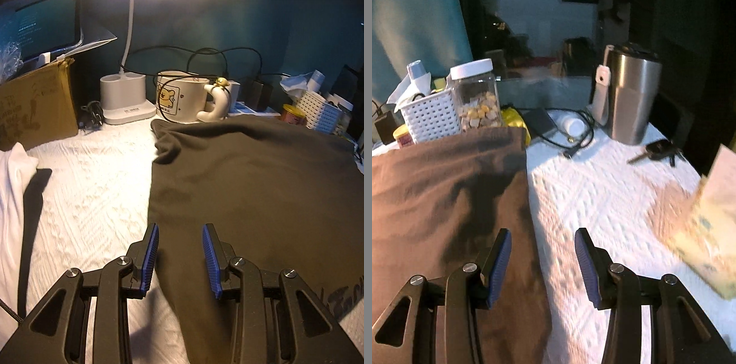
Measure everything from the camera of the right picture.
Tell me if the spot at (440, 137) is farther away than the spot at (402, 160). Answer yes or no.
Yes
Would you say the spot at (606, 119) is behind the white basket at (430, 119), depth-wise, from the camera's view? Answer yes or no.
Yes
Quick one: the steel tumbler at (633, 95) or the spot at (577, 305), which is farther out from the camera?
The steel tumbler at (633, 95)
is the camera less than 13 cm away from the spot at (612, 128)
Answer yes or no.
No
Based on this photo, what's the distance between the steel tumbler at (633, 95) and the white basket at (430, 119) in cm?
31.0 cm
Between the spot at (395, 112) and the spot at (612, 128), what's the distance in cm?
43.8 cm
Please estimate how far the spot at (440, 137) lies from the spot at (402, 160). Answer in cm.
7.5 cm
